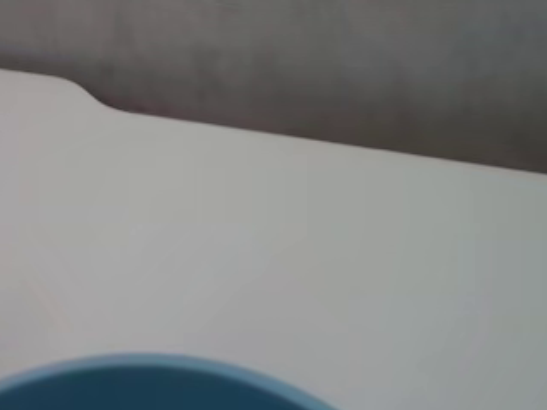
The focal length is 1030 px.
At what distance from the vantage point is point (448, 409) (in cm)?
38.4

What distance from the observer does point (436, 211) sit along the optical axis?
1.579ft

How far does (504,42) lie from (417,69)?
0.048 meters

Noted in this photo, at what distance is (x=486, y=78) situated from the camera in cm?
51.1

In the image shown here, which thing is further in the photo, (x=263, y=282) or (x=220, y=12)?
(x=220, y=12)

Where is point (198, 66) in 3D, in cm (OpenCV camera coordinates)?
(-4.3, -7.8, 58.4)

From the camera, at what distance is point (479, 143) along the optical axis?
1.759 feet

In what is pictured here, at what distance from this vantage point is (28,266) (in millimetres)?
475

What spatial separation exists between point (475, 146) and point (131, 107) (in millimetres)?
212

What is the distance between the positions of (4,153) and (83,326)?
0.159 metres

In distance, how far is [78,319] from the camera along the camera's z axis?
44.2cm

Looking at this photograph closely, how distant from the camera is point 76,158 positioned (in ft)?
1.795

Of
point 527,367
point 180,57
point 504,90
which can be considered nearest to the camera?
point 527,367

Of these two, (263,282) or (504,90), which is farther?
(504,90)

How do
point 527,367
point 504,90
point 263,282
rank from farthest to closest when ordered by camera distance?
point 504,90
point 263,282
point 527,367

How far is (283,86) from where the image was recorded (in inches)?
22.27

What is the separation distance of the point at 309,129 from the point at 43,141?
5.76 inches

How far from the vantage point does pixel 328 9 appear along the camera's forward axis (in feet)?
1.722

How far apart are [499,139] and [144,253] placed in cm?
19.0

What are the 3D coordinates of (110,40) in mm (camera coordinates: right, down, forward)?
(-95, -96, 601)

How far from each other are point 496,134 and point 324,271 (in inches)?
5.30

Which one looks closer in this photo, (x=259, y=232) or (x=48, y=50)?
(x=259, y=232)

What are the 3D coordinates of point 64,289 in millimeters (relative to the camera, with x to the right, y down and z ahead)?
(-93, 37, 459)
